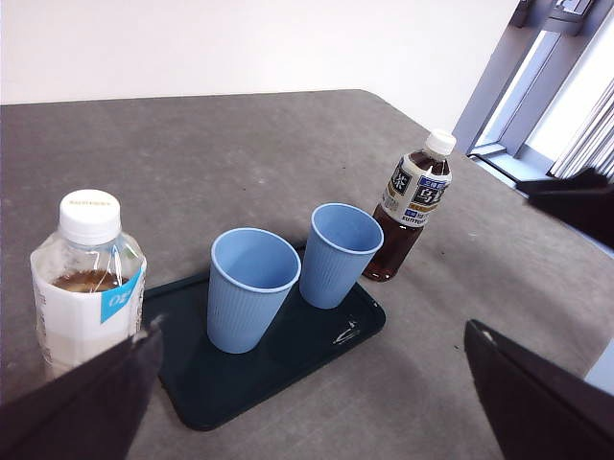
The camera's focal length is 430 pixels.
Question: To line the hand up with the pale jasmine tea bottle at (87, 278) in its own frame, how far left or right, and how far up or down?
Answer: 0.13 m to the left / 0.04 m down

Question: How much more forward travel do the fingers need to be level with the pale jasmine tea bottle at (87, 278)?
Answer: around 0.12 m

